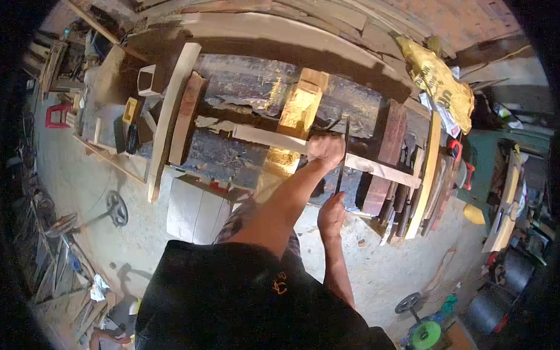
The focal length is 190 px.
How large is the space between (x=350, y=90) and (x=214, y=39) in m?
0.734

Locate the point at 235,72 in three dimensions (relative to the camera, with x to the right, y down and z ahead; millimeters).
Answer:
(-133, -308, 482)

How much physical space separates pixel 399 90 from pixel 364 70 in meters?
0.224

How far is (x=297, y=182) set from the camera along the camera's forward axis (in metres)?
0.352

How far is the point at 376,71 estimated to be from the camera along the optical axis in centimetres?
73.6

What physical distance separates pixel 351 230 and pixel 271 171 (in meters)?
1.065

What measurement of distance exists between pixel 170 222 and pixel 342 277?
2.530 ft

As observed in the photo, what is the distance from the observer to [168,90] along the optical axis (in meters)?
0.459

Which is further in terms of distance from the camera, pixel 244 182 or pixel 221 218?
pixel 221 218

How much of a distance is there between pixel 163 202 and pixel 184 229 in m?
0.770

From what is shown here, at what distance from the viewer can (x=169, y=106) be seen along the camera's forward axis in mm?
471

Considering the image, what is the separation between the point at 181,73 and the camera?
446 millimetres

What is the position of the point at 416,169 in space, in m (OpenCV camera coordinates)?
(0.467, -0.021, 0.504)

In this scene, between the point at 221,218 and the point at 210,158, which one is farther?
the point at 221,218

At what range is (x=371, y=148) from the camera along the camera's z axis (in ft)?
1.672

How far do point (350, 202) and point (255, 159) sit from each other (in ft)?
1.061

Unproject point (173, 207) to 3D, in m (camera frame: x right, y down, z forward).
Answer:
(-0.483, 0.145, 0.727)

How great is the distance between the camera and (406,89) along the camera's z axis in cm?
75.8

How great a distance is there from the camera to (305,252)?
129.4cm

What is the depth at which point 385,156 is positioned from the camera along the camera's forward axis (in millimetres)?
480
